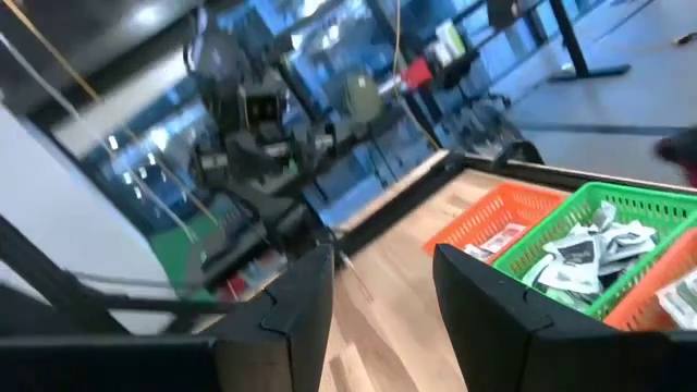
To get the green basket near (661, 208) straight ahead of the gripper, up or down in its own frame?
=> down
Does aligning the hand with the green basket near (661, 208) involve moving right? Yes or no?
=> Yes.
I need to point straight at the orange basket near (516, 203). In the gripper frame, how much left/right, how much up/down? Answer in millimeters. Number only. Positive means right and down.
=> [210, 124]
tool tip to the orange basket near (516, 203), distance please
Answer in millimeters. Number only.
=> 429
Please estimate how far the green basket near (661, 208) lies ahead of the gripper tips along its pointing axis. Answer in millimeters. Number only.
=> 200
